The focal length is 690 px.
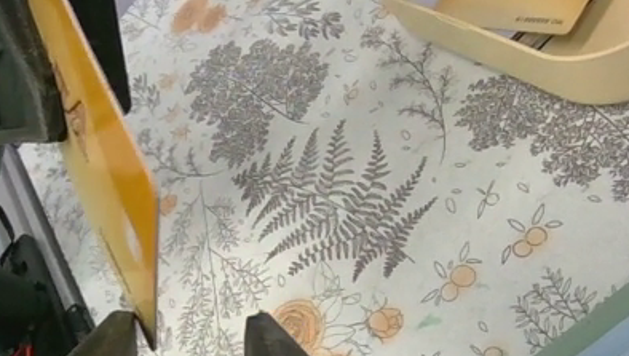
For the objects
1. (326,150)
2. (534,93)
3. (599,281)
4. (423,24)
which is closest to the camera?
(599,281)

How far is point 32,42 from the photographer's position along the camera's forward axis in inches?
5.82

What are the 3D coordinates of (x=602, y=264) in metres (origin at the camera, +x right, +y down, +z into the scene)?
(0.118, 0.037, 0.310)

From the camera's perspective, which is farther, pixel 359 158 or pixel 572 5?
pixel 359 158

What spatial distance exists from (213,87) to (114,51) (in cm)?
33.2

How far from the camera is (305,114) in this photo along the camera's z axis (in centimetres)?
47.0

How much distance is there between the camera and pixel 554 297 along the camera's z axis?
0.313 metres

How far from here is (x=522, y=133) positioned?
1.202ft

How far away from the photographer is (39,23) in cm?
14.7

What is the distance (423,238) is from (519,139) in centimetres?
6.7

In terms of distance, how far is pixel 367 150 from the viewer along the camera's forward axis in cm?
42.1

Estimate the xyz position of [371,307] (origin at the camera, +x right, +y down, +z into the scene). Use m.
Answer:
(0.028, 0.067, 0.361)

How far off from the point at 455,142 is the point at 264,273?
0.431 feet

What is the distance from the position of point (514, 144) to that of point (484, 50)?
0.051 meters

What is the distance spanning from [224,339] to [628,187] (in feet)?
0.734

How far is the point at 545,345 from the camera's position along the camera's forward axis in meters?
0.304

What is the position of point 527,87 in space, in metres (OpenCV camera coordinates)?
(0.105, -0.045, 0.380)

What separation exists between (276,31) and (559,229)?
286mm

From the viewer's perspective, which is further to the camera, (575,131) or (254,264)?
(254,264)

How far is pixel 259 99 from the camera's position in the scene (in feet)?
1.668

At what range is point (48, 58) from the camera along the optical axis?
14.5cm

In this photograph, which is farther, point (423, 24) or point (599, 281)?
point (423, 24)

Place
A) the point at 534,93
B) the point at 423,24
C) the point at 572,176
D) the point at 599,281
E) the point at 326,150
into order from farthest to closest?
1. the point at 326,150
2. the point at 423,24
3. the point at 534,93
4. the point at 572,176
5. the point at 599,281
